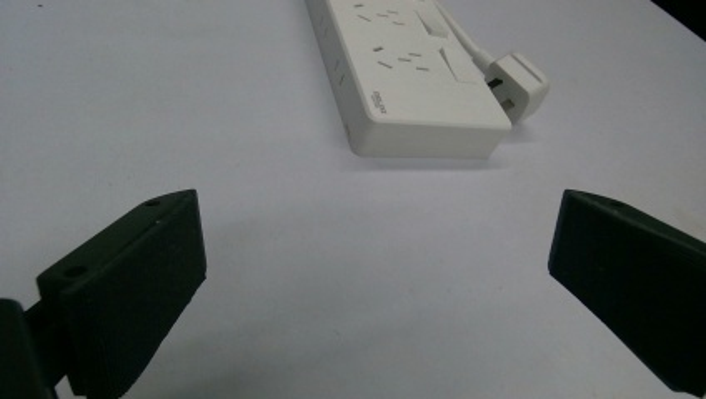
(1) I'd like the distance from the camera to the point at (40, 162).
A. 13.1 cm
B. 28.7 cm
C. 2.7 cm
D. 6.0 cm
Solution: A
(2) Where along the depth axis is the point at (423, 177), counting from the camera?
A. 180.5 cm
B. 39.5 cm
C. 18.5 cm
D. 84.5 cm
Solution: C
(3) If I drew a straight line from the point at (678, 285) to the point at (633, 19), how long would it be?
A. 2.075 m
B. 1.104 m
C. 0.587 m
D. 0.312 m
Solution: C
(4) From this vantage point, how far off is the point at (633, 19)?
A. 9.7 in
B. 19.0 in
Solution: B
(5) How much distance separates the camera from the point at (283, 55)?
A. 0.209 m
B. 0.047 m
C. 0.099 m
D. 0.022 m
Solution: A
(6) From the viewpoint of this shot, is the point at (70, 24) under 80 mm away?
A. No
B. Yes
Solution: A
